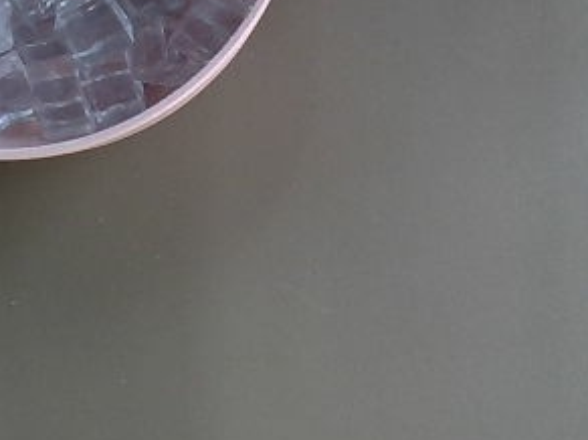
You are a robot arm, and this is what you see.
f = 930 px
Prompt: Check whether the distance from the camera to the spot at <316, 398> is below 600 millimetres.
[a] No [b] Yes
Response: b

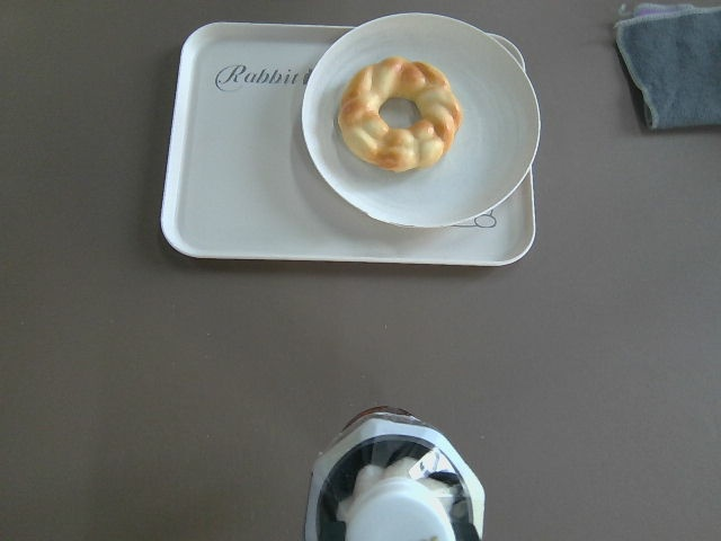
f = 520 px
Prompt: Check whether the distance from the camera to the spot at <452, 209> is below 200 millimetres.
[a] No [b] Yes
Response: a

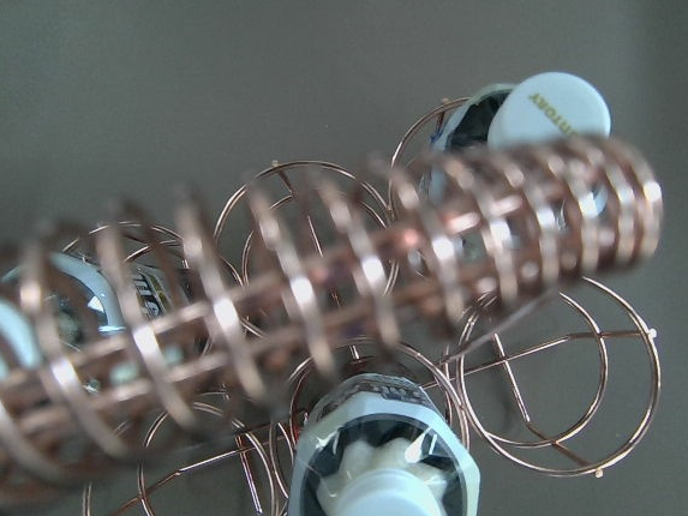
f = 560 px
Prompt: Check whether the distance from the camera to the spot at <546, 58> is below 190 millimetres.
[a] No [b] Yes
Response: a

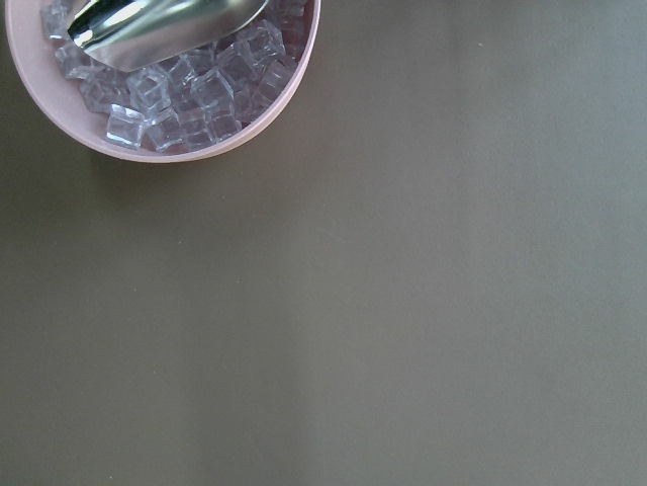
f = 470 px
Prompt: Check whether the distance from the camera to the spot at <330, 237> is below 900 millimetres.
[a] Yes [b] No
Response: a

